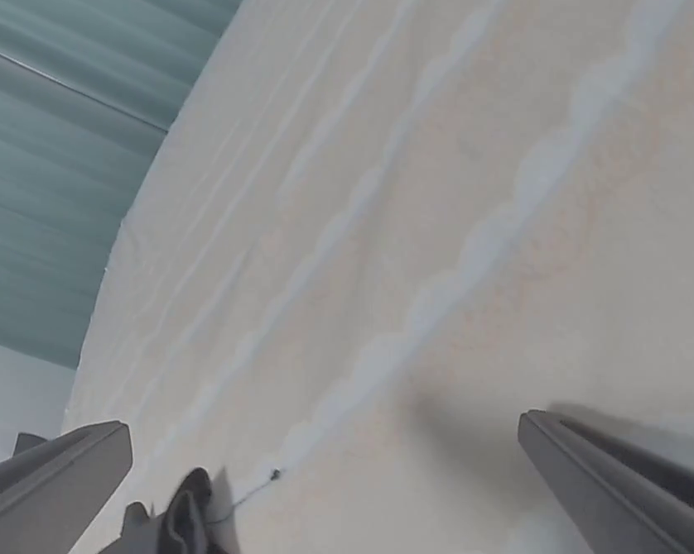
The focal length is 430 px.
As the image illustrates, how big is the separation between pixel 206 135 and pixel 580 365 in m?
0.604

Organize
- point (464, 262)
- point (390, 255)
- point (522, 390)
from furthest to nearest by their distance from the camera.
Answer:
point (390, 255), point (464, 262), point (522, 390)

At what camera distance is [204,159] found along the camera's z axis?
1.692ft

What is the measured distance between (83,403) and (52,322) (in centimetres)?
163.3

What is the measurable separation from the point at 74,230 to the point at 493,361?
1.994 meters

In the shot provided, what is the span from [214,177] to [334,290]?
301mm

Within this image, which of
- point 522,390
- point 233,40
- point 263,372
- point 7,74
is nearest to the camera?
point 522,390

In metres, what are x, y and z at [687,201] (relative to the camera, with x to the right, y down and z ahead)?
(0.077, -0.014, 0.081)

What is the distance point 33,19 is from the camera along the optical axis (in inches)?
42.59

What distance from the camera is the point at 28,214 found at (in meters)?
1.553

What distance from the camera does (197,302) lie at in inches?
13.13

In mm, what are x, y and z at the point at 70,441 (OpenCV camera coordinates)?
(-55, 36, 76)

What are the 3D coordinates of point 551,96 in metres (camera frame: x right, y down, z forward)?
(0.065, -0.054, 0.119)

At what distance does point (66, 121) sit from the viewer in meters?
1.359

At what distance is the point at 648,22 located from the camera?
0.094 meters

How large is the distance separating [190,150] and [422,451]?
2.151 ft

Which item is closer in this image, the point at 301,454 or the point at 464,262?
the point at 464,262

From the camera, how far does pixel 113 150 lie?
1488mm

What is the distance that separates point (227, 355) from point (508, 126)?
20.0 centimetres

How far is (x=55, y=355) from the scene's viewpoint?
2.125 meters

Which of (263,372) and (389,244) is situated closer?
(389,244)

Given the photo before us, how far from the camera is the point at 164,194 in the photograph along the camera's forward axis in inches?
28.32

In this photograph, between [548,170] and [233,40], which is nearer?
[548,170]
